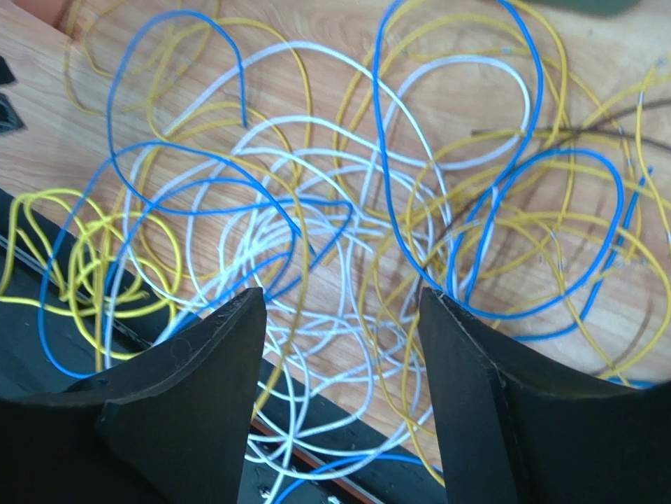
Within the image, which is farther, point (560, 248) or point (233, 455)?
point (560, 248)

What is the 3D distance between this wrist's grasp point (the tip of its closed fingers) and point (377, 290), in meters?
0.057

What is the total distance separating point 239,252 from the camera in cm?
23.5

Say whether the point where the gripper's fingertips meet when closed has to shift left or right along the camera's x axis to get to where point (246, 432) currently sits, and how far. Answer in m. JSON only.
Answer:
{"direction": "left", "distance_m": 0.026}

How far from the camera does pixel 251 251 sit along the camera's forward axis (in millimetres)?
231

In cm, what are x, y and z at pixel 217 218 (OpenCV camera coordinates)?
(-6.4, -1.8, 24.4)

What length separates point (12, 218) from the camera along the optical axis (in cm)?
28.9

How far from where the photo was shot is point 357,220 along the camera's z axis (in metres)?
0.211

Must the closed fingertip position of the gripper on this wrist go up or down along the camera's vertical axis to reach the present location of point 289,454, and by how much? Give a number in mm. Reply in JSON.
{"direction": "down", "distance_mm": 81}

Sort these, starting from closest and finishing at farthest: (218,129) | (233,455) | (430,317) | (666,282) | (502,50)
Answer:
(233,455) → (430,317) → (666,282) → (502,50) → (218,129)

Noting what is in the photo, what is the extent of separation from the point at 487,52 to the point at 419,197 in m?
0.071

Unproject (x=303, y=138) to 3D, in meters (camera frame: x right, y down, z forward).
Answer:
(-0.016, -0.058, 0.229)

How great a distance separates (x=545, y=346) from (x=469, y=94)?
114mm

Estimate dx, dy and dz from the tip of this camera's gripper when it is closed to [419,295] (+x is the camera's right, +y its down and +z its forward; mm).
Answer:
(36, 3, 51)

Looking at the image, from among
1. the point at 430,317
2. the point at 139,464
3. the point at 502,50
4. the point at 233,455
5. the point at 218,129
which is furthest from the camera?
the point at 218,129

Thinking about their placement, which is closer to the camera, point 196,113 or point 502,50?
point 502,50

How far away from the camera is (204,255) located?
245mm

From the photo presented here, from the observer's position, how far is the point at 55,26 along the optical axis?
0.294m

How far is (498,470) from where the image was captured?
0.243 feet

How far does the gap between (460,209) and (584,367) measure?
0.081 m

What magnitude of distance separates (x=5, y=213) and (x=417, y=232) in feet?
0.932

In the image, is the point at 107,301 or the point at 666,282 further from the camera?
the point at 107,301

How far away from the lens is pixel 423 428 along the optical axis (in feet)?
0.640

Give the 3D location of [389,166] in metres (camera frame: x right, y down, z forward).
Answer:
(0.025, -0.040, 0.210)

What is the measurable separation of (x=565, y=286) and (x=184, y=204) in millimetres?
195

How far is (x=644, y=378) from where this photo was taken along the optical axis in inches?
6.77

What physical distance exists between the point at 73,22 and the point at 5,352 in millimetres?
219
